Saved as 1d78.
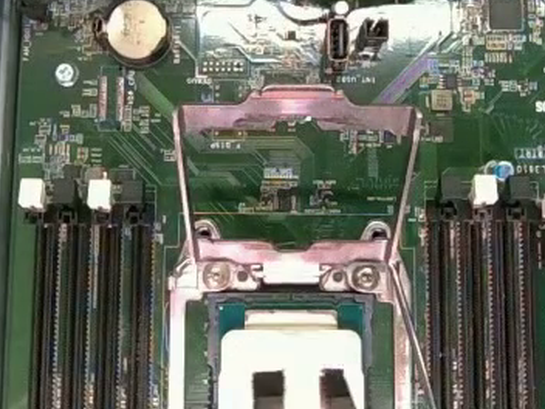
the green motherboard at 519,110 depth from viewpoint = 0.200 m
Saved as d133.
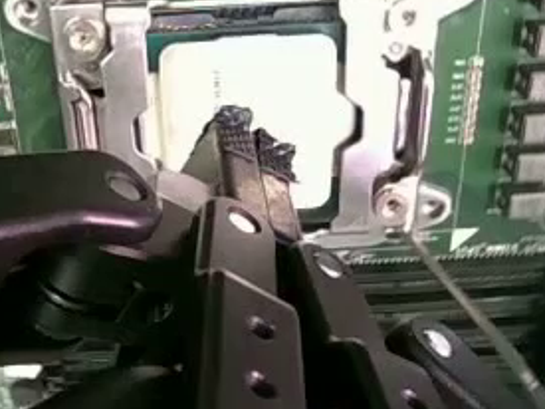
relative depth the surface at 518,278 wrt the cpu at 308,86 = 0.040 m
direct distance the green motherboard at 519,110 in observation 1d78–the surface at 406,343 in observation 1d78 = 0.084 m
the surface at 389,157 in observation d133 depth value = 0.186 m
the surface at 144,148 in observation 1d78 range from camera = 0.199 m
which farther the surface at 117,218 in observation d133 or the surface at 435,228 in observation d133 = The surface at 435,228 in observation d133
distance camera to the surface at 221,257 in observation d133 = 0.107 m
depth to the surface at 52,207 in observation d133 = 0.097 m
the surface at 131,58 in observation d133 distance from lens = 0.168 m
